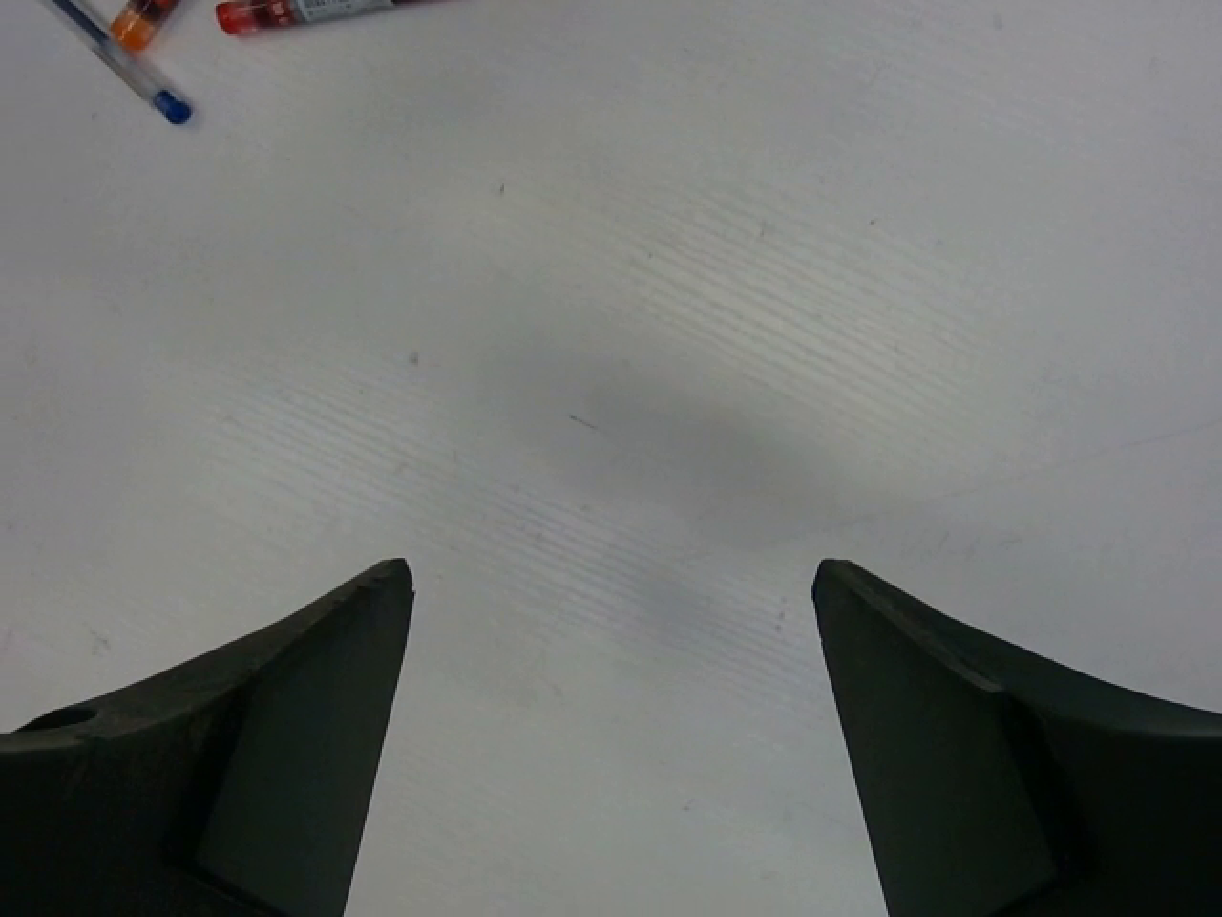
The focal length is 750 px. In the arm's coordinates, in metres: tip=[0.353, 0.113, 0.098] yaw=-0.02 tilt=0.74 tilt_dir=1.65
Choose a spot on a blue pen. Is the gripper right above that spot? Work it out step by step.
Blue pen: at (104, 46)
Spot straight below the gripper: (644, 495)
Offset right in the picture ≈ -0.181 m
Offset up in the picture ≈ 0.153 m
Picture right, in the arm's axes = (cos(yaw), sin(yaw)) = (cos(-0.02), sin(-0.02)) = (1.000, -0.020)
Picture up, in the arm's axes = (-sin(yaw), cos(yaw)) = (0.020, 1.000)
Move = offset right × picture right + offset up × picture up = -0.181 × (1.000, -0.020) + 0.153 × (0.020, 1.000) = (-0.178, 0.157) m
New position = tip + move = (0.353, 0.113) + (-0.178, 0.157) = (0.175, 0.270) m
Distance to move = √((-0.178)² + 0.157²) = 0.237 m
Lined up (within 0.02 m)? 0.237 ≥ 0.02, so no
